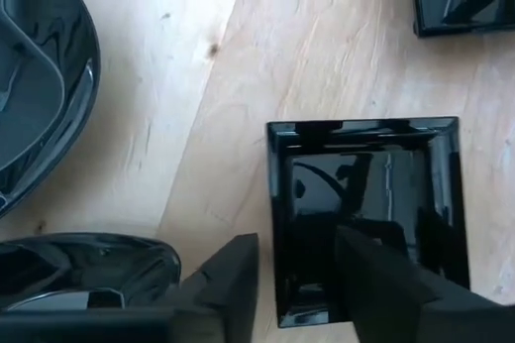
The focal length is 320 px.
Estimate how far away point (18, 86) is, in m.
0.089
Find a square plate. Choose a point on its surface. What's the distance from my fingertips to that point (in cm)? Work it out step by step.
Where the fingertips would meet: pixel (294, 238), depth ≈ 11.0 cm
Square plate: pixel (370, 198), depth ≈ 10.4 cm
Forward = object depth − fingertip depth = 10.4 − 11.0 = -0.6 cm
Right of the fingertips ≈ 2.5 cm
Down from the fingertips ≈ -1.4 cm
Distance = √(forward² + right² + down²) = √((-0.6)² + 2.5² + (-1.4)²) = 2.9 cm
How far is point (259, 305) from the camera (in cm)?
11.0
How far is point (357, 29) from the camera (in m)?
0.116
